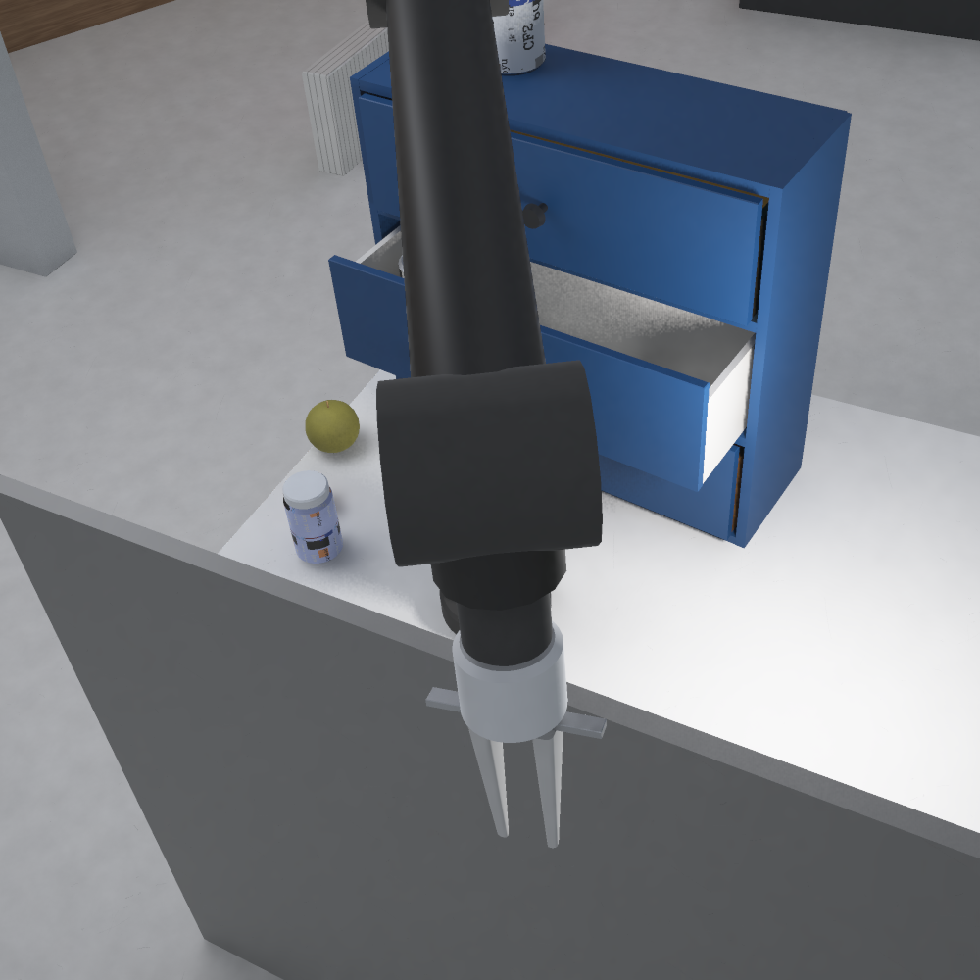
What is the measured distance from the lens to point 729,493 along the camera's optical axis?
146.6 cm

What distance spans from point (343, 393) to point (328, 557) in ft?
4.139

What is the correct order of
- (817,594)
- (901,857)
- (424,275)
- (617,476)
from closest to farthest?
(424,275), (901,857), (817,594), (617,476)

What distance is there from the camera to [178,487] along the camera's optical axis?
2.583 meters

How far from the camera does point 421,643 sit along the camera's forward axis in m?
1.033

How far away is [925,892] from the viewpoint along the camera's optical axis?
91.8 cm

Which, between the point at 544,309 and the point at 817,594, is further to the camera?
the point at 544,309

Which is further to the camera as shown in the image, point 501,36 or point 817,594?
point 817,594

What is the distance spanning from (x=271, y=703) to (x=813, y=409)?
34.45 inches

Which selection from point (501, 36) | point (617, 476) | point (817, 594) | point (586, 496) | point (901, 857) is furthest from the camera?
point (617, 476)

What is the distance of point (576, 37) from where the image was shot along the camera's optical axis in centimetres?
399.2

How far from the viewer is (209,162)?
3.569m

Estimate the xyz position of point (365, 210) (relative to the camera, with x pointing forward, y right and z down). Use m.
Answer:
(3.322, -0.333, -0.746)

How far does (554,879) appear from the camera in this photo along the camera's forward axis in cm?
118.8

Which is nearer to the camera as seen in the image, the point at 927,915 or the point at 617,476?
the point at 927,915

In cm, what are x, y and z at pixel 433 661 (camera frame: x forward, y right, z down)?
(103.0, -4.7, 14.2)

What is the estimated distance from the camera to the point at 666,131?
4.197 feet

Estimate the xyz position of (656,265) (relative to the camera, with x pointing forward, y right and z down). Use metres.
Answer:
(1.315, 0.175, -0.238)

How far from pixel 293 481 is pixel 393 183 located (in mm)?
374

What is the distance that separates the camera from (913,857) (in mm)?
897

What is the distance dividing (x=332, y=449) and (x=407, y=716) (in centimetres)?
63.5

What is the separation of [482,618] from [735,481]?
82.3 cm

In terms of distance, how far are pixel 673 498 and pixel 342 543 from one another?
417mm
